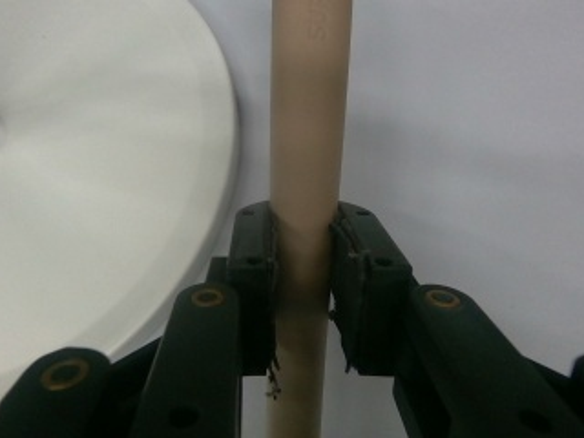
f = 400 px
Q1. Depth ordering question: the tan wooden handle @ (307, 119) in front of the surface at (238, 73) relative to the camera? Format: JSON
A1. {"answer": true}

Q2. Quick one: depth of the surface at (163, 101) in cm? Format: JSON
A2. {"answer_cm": 15.8}

Q3. Which one is farther, camera-wise: the surface at (218, 221) or the surface at (365, 302)? Format: JSON
A3. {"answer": "surface at (218, 221)"}

Q4. Does the surface at (411, 179) lie beyond 30 centimetres of the camera? Format: JSON
A4. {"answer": false}

Q5. What depth would a depth sensor at the camera report for the surface at (247, 33) in cm? Format: JSON
A5. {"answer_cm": 17.7}

